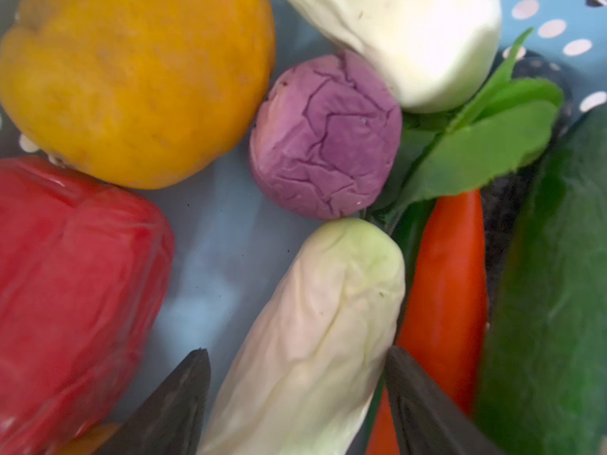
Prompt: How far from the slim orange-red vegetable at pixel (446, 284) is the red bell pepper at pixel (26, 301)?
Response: 12.3 cm

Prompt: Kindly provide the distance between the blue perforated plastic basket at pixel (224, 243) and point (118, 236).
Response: 4.9 cm

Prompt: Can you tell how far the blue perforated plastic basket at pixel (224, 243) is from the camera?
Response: 12.0 cm

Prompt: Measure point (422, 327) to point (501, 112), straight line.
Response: 7.7 cm

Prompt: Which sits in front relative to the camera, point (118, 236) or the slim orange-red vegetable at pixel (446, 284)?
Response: point (118, 236)

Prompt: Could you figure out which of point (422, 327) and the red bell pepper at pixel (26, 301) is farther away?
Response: point (422, 327)

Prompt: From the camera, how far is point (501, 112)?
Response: 9.6 cm

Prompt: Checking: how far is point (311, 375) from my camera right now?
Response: 8.6 cm

